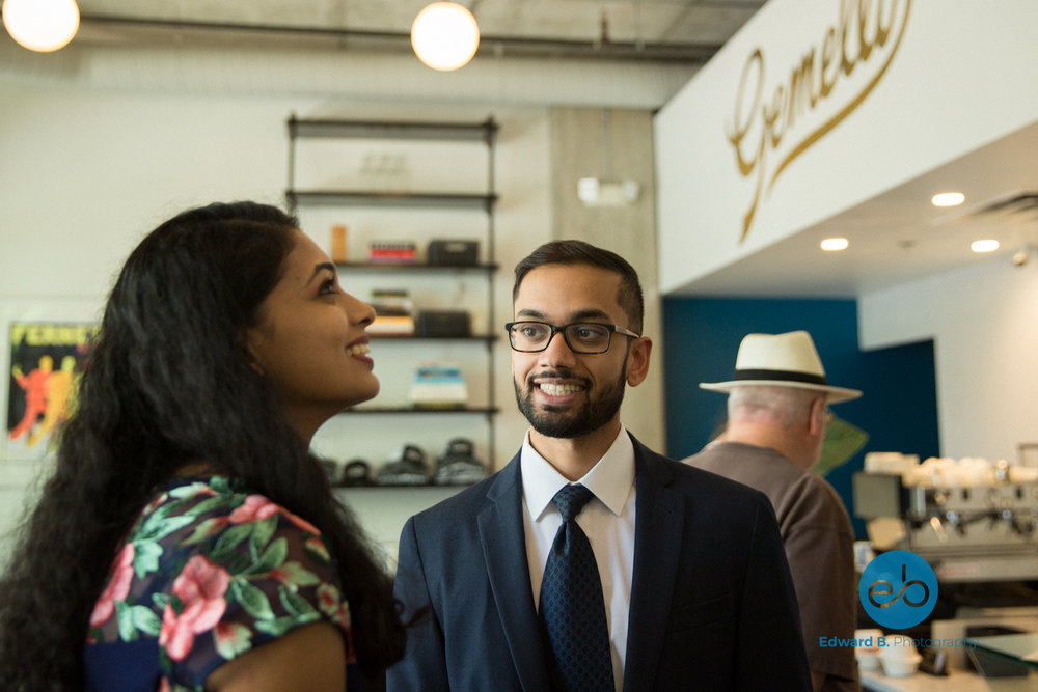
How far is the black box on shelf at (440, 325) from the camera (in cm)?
514.5
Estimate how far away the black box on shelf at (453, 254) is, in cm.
519.5
